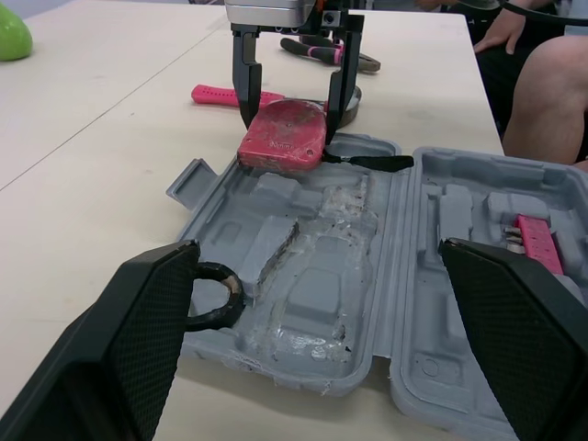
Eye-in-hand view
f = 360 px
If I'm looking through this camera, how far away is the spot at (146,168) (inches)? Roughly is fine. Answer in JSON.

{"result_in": 12}

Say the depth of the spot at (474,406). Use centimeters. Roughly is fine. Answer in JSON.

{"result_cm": 14}

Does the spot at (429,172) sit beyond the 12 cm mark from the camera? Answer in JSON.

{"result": true}

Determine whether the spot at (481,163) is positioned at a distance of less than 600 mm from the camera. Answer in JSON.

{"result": true}

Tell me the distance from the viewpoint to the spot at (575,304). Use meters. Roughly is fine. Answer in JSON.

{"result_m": 0.06}

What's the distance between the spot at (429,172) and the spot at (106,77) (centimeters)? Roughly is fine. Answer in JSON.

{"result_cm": 40}

